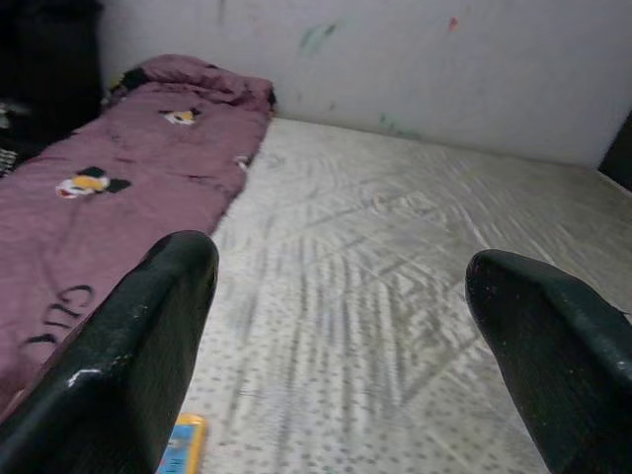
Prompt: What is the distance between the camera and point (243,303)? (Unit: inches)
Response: ~23.5 in

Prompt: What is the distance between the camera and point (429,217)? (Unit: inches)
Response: ~36.5 in

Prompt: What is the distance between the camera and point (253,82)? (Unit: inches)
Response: ~49.6 in

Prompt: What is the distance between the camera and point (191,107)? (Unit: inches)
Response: ~46.8 in

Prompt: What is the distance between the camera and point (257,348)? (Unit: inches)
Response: ~20.9 in

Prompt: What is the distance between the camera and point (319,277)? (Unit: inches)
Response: ~26.6 in

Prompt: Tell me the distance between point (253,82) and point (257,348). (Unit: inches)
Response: ~38.3 in

